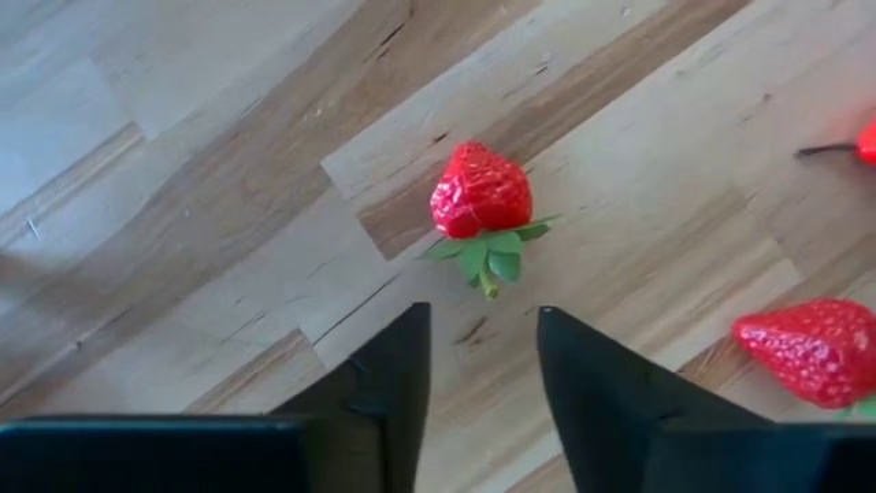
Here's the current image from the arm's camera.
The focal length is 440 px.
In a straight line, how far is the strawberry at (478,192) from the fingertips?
3.9 cm
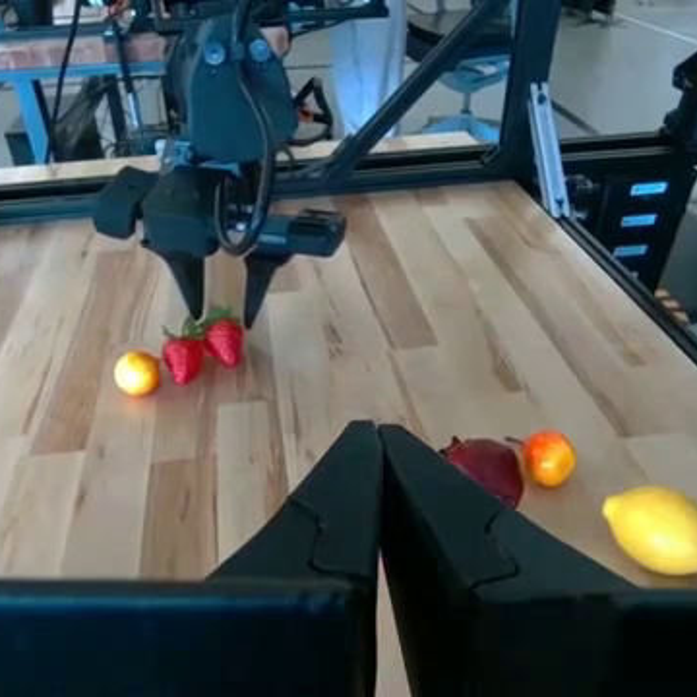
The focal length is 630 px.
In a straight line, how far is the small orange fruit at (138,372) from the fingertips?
37.2 cm
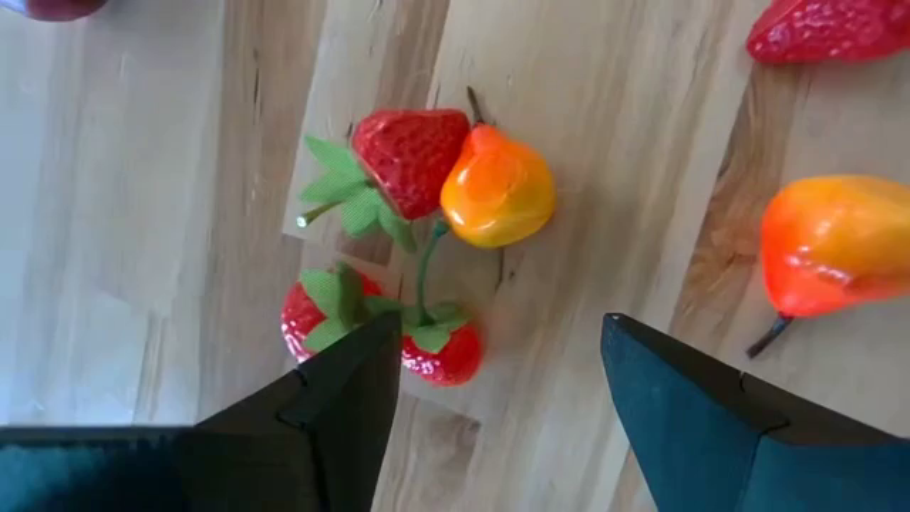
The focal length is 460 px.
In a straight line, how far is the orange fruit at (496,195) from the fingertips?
3.5 cm
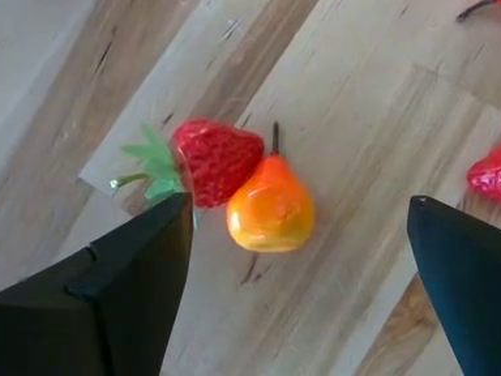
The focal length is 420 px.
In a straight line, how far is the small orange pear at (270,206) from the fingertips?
2.8 cm
